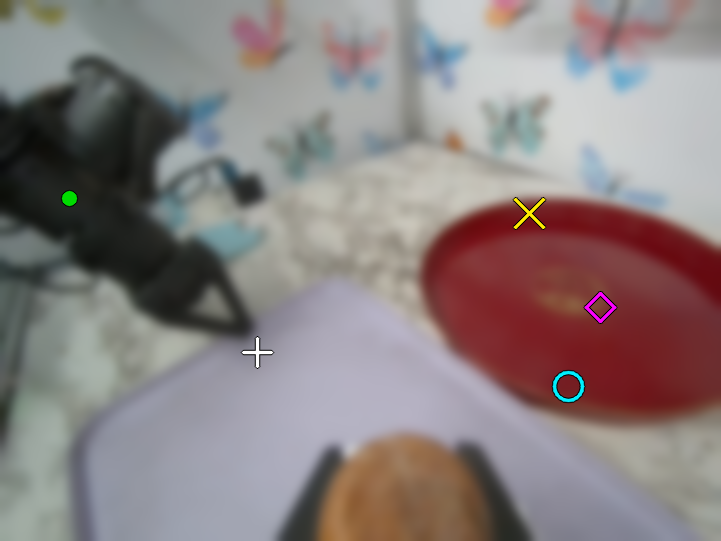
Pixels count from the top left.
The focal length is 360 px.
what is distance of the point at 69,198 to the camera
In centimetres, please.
26.2
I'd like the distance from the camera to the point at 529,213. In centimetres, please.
45.9
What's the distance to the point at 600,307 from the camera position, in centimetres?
32.6
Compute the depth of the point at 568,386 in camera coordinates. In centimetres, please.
27.0
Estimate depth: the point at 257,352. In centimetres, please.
35.7
